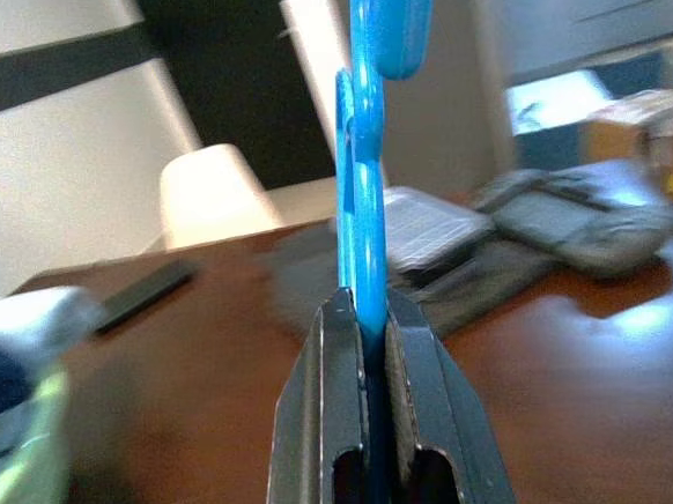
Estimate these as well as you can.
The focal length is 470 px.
How much more distant from the viewpoint is point (426, 208) than point (581, 260)? (in millimetres) A rough figure will do. 80mm
Length of the straight line joining point (549, 304) and point (26, 347)? (in millimetres) A rough figure will do. 413mm
What's the camera depth reading for point (549, 304)? (in millimetres) A rough figure will do. 391mm
Compare the depth of point (406, 402) and point (26, 347); which is closer to the camera? point (406, 402)
How far does point (408, 272) sit from point (476, 260)? (in millimetres) A rough figure will do. 68mm
distance camera point (408, 272)
(in millimetres) A rough figure will do. 393mm
What distance is there between point (581, 260) and point (426, 208)? (in millimetres) A rough figure will do. 147mm
